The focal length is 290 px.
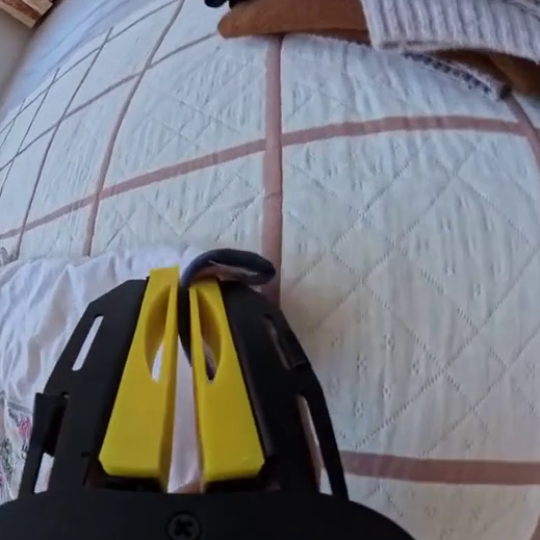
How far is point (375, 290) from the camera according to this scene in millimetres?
166

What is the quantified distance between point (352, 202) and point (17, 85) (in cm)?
128.9

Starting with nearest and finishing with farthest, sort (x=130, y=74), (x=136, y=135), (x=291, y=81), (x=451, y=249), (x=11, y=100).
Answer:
(x=451, y=249)
(x=291, y=81)
(x=136, y=135)
(x=130, y=74)
(x=11, y=100)

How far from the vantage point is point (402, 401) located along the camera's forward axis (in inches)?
5.68

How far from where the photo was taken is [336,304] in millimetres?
171

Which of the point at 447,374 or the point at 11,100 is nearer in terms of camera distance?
the point at 447,374

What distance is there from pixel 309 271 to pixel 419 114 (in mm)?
141

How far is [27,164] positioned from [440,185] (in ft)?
2.006

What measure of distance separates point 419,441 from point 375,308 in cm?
7.7

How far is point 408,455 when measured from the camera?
133 millimetres

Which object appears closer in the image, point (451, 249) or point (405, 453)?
point (405, 453)

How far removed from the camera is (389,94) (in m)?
0.198

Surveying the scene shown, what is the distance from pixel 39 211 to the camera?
33.0 centimetres

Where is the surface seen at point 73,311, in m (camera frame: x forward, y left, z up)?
(0.238, 0.190, -0.037)

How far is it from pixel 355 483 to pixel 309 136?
22.5 cm

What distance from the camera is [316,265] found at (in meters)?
0.182

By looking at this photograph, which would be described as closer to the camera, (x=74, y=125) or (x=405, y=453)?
(x=405, y=453)

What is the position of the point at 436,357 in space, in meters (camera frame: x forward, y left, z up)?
(0.146, -0.093, -0.043)

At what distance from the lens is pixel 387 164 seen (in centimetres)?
18.4

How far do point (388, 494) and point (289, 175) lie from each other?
208 mm

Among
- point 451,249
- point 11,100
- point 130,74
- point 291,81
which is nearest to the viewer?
point 451,249

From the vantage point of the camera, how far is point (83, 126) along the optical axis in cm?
34.6

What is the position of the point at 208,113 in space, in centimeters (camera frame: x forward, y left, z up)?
(25.3, 5.0, 14.8)
